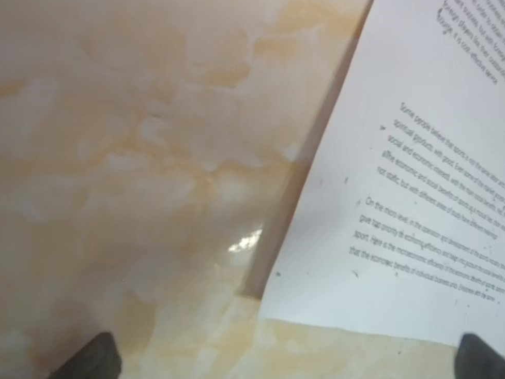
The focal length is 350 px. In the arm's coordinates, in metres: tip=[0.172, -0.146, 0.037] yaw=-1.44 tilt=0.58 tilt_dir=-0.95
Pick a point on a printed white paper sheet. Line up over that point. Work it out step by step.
Printed white paper sheet: at (444, 167)
Spot straight below the gripper: (235, 296)
Offset right in the picture ≈ 0.105 m
Offset up in the picture ≈ 0.031 m
Picture right, in the arm's axes = (cos(yaw), sin(yaw)) = (cos(-1.44), sin(-1.44)) = (0.130, -0.991)
Picture up, in the arm's axes = (-sin(yaw), cos(yaw)) = (0.991, 0.130)
Move = offset right × picture right + offset up × picture up = 0.105 × (0.130, -0.991) + 0.031 × (0.991, 0.130) = (0.044, -0.100) m
New position = tip + move = (0.172, -0.146) + (0.044, -0.100) = (0.216, -0.246) m
Distance to move = √(0.044² + (-0.100)²) = 0.109 m
Lined up already (within 0.02 m)? 0.109 ≥ 0.02, so no
